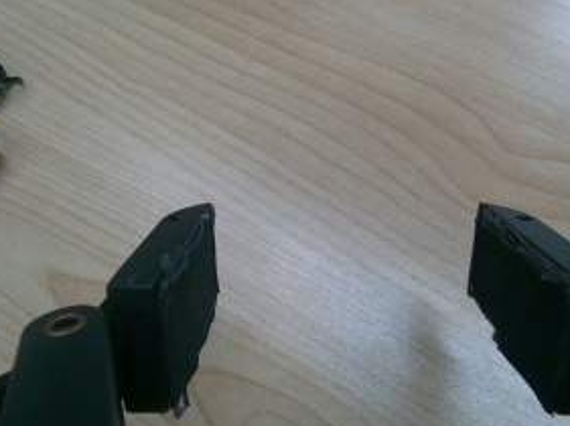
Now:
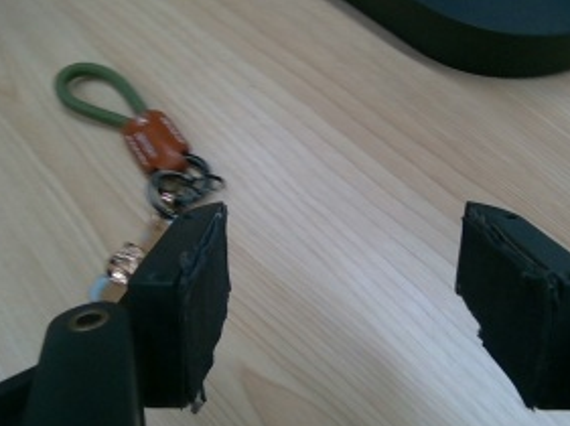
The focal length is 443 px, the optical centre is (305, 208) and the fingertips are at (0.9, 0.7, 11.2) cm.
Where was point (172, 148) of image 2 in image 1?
out of view
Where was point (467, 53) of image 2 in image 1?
out of view
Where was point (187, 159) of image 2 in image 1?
out of view
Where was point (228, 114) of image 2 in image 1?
[29, 17]
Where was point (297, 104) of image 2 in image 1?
out of view
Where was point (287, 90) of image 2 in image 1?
out of view
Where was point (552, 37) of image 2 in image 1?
out of view
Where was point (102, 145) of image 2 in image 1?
out of view
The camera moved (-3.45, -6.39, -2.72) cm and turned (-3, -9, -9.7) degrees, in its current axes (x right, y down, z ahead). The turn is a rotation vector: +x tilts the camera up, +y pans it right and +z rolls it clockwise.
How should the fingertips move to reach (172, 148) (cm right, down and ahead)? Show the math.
In image 1: out of view, so can't triangulate
Estimated depth ≈ 21.5 cm
Right of the camera = (x − centre x) × depth ÷ focal length = (172 − 305) × 21.5 ÷ 443 = -6.5 cm
Down from the camera = (y − centre y) × depth ÷ focal length = (148 − 208) × 21.5 ÷ 443 = -2.9 cm
From the fingertips = (right, down, depth) − fingertips = (-6.5, -2.9, 21.5) − (0.9, 0.7, 11.2) = (-7.4, -3.6, 10.3) cm
Would closing now pinch that exact spot? no
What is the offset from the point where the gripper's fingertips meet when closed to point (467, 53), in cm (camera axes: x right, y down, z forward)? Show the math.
In image 1: out of view, so can't triangulate
Estimated depth ≈ 22.2 cm
Right of the camera = (x − centre x) × depth ÷ focal length = (467 − 305) × 22.2 ÷ 443 = 8.1 cm
Down from the camera = (y − centre y) × depth ÷ focal length = (53 − 208) × 22.2 ÷ 443 = -7.8 cm
From the fingertips = (right, down, depth) − fingertips = (8.1, -7.8, 22.2) − (0.9, 0.7, 11.2) = (7.2, -8.5, 11.0) cm
Would closing now pinch that exact spot? no
